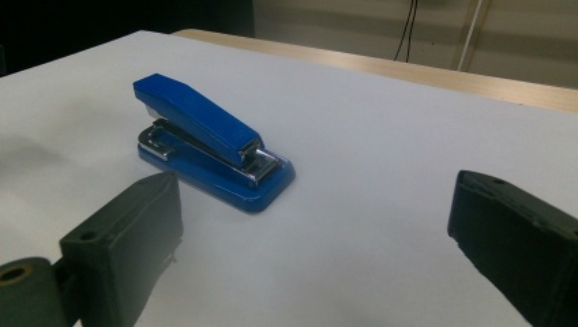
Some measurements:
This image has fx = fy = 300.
Edge to edge, the stapler seen at <199, 143> spans 6 centimeters.
